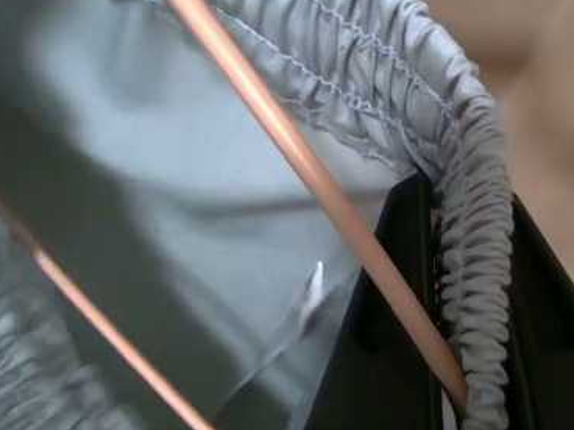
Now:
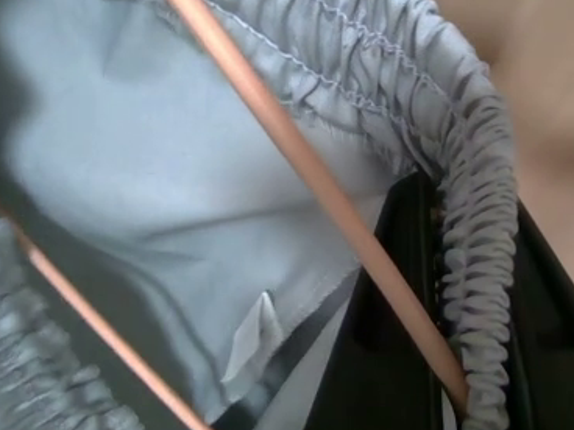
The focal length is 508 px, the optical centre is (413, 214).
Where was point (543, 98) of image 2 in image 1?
[572, 105]
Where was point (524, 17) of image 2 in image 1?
[557, 32]
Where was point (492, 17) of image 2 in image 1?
[528, 31]
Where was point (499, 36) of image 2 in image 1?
[535, 47]
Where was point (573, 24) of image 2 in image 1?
out of view
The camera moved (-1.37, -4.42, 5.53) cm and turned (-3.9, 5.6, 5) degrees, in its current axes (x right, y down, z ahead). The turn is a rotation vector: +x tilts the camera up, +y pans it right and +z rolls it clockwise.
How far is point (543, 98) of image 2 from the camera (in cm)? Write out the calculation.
Same point in image 1: (572, 105)
Lens distortion: small
With the camera's turn undone = (572, 105) rotated by (3.9, -5.6, -5) degrees = (510, 60)
Parallax in y = 60 - 98 = -38 px
Pixels from centre = 60 - 214 = -154 px
Depth = (focal length × move down - pixels from centre × move ahead) / parallax = (508 × (-4.42) - (-154) × 5.53) / (-38) = (-2245.36 - (-851.62)) / (-38) = -1393.74 / (-38) = 36.7 cm
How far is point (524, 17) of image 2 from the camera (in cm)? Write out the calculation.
Same point in image 1: (557, 32)
Lens distortion: small
With the camera's turn undone = (557, 32) rotated by (3.9, -5.6, -5) degrees = (490, -14)
Parallax in x = 490 - 524 = -34 px
Pixels from centre = 490 - 413 = 77 px
Depth = (focal length × move right - pixels from centre × move ahead) / parallax = (508 × (-1.37) - 77 × 5.53) / (-34) = (-695.96 - 425.81) / (-34) = -1121.77 / (-34) = 33.0 cm
